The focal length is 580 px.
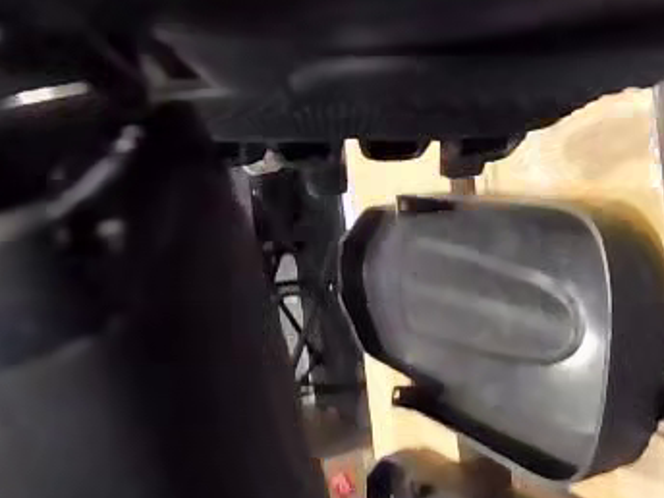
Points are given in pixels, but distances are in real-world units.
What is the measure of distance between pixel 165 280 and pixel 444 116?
41 mm

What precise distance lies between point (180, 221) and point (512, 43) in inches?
1.41

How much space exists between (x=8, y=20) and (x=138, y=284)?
25mm

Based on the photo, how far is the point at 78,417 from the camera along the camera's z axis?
4.3cm

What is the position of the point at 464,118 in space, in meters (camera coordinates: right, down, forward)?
(0.016, -0.016, 0.073)

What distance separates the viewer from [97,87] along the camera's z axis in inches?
2.13

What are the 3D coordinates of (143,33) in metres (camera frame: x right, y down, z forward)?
(-0.017, -0.019, 0.052)

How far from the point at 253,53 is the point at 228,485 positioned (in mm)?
41

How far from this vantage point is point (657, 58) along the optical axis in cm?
6.4

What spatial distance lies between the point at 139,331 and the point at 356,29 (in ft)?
0.107

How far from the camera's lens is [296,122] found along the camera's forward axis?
0.074 metres

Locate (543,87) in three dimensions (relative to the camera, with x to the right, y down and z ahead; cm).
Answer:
(2.2, -1.7, 6.3)

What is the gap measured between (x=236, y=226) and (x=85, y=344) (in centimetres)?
2.0

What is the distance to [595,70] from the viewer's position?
0.063 m

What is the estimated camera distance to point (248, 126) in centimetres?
7.3

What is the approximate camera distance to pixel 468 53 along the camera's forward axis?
0.058 metres

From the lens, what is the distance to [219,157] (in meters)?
0.062

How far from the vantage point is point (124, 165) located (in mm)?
48
